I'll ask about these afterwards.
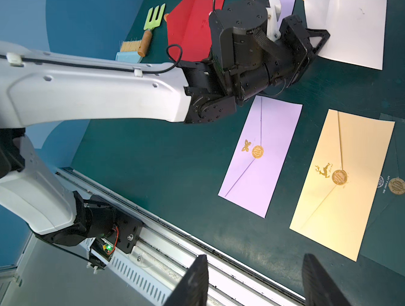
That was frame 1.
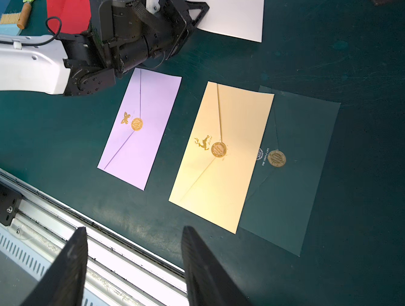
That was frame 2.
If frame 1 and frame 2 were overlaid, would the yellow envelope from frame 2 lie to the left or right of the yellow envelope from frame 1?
left
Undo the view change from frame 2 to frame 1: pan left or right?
right
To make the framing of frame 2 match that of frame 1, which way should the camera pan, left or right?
left
